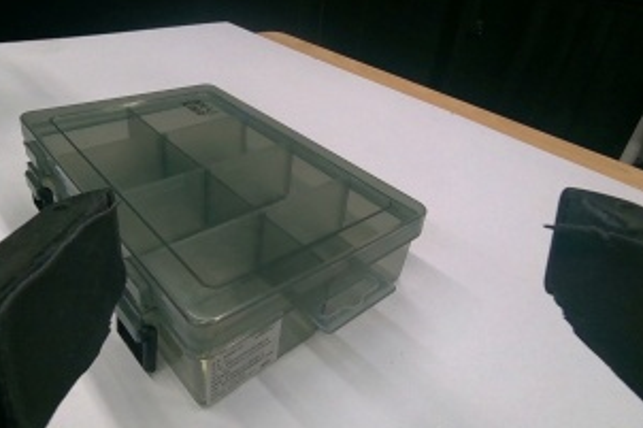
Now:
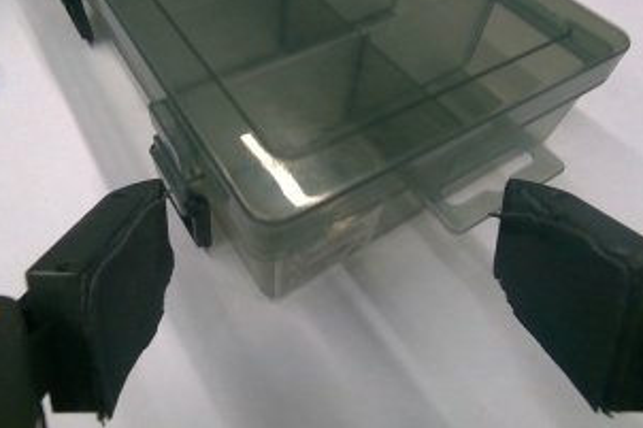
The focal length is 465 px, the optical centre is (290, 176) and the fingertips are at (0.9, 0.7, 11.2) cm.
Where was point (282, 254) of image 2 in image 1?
[211, 352]
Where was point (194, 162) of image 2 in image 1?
[149, 298]
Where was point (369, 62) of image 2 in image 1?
[267, 230]
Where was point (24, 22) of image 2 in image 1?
out of view
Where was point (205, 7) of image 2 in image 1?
[152, 198]
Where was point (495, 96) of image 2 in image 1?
[348, 243]
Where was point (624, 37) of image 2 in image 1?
[422, 206]
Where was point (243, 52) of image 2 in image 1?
[181, 227]
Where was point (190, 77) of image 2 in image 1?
[149, 244]
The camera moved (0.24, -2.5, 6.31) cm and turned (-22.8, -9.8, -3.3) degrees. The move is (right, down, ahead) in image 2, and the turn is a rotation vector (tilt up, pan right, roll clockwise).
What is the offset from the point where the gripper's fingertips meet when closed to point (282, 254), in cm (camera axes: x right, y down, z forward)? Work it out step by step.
Match in image 1: (211, 352)
Lens distortion: small
With the camera's turn undone = (211, 352) rotated by (22.8, 9.8, 3.3) degrees = (291, 156)
Shift in y = 156 - 254 = -98 px
Pixels from centre = 156 - 176 = -20 px
Depth = (focal length × move down - pixels from centre × move ahead) / shift = (465 × (-2.5) - (-20) × 6.31) / (-98) = (-1162.5 - (-126.2)) / (-98) = -1036.3 / (-98) = 10.6 cm
Right of the camera = (x - centre x) × depth / focal length = (282 - 290) × 10.6 / 465 = -0.2 cm
Down from the camera = (y - centre y) × depth / focal length = (254 - 176) × 10.6 / 465 = 1.8 cm
Offset = (right, down, depth) - fingertips = (-0.2, 1.8, 10.6) - (0.9, 0.7, 11.2) = (-1.1, 1.1, -0.6) cm
Between the fingers? yes
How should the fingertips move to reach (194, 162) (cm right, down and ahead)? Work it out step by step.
Match in image 1: (149, 298)
Lens distortion: small
With the camera's turn undone = (149, 298) rotated by (22.8, 9.8, 3.3) degrees = (234, 103)
Shift in y = 103 - 162 = -59 px
Pixels from centre = 103 - 176 = -73 px
Depth = (focal length × move down - pixels from centre × move ahead) / shift = (465 × (-2.5) - (-73) × 6.31) / (-59) = (-1162.5 - (-460.63)) / (-59) = -701.87 / (-59) = 11.9 cm
Right of the camera = (x - centre x) × depth / focal length = (194 - 290) × 11.9 / 465 = -2.5 cm
Down from the camera = (y - centre y) × depth / focal length = (162 - 176) × 11.9 / 465 = -0.4 cm
Offset = (right, down, depth) - fingertips = (-2.5, -0.4, 11.9) - (0.9, 0.7, 11.2) = (-3.4, -1.1, 0.7) cm
Between the fingers? maybe
